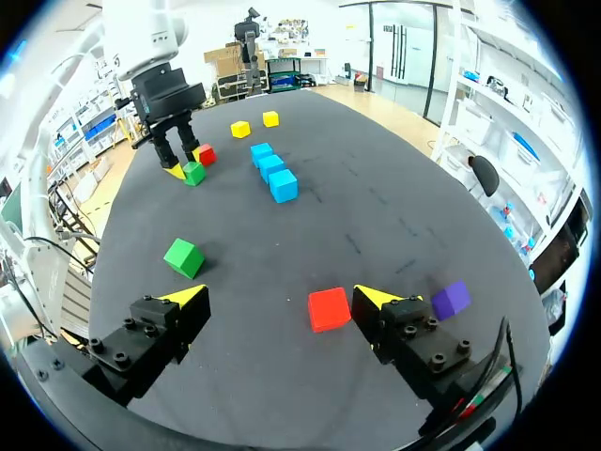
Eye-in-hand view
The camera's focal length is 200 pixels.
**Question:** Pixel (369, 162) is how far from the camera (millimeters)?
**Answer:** Roughly 327 millimeters from the viewpoint.

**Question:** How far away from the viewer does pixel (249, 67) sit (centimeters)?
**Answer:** Roughly 187.0 centimeters.

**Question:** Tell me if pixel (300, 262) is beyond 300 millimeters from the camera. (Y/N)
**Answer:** N

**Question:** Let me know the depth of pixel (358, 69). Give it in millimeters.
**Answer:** I'd estimate 3384 millimeters.

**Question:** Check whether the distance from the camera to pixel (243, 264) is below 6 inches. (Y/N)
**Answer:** N

